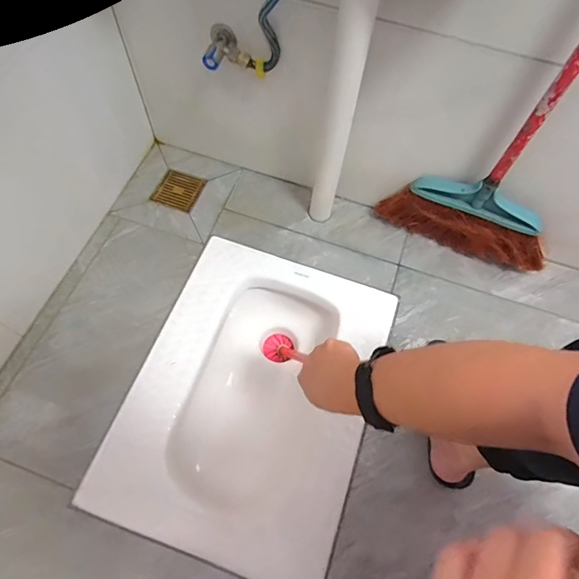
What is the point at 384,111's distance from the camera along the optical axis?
2.406 feet

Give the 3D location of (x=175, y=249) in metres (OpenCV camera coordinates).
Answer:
(-0.244, -0.087, 0.876)

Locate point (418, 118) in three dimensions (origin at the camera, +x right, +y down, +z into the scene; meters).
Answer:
(0.225, -0.298, 0.713)

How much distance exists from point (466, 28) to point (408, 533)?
771mm

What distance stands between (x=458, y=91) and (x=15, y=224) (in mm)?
800

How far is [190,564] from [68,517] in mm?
207

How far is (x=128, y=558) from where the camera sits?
0.63 m

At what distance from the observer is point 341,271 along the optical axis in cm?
87.0

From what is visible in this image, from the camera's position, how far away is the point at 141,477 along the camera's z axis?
0.68 meters

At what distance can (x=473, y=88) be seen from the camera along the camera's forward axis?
630 mm

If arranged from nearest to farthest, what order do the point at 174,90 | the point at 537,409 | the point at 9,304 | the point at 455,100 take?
the point at 537,409, the point at 455,100, the point at 9,304, the point at 174,90

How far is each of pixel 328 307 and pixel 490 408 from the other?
1.832ft

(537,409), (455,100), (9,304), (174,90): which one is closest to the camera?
(537,409)

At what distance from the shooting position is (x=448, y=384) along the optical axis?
1.001 feet

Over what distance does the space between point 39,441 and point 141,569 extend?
269 millimetres

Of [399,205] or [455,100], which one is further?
[399,205]

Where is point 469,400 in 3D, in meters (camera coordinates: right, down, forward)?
(0.129, 0.080, 0.292)

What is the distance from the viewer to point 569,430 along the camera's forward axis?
0.23 m

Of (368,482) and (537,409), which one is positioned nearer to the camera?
(537,409)

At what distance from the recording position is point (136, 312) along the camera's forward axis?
0.81m

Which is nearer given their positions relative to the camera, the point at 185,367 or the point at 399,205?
the point at 185,367

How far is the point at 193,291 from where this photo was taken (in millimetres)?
832

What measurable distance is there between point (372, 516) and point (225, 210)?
2.170ft
